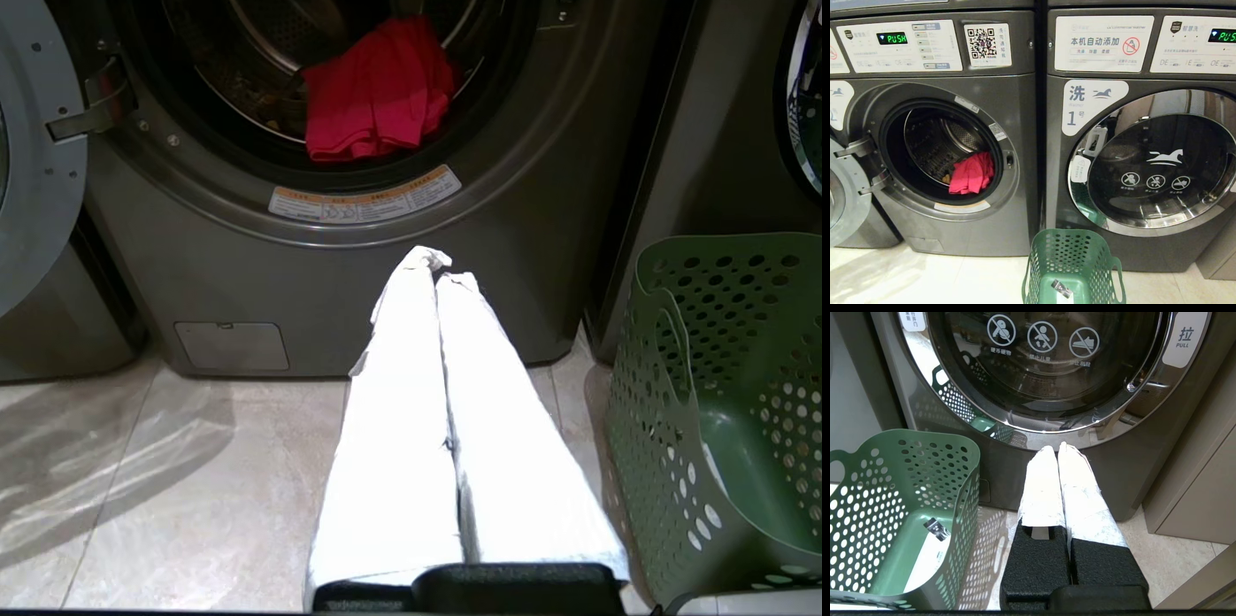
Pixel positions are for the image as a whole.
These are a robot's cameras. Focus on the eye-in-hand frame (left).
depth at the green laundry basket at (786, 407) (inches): 30
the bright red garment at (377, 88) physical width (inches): 8
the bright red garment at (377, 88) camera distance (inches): 29
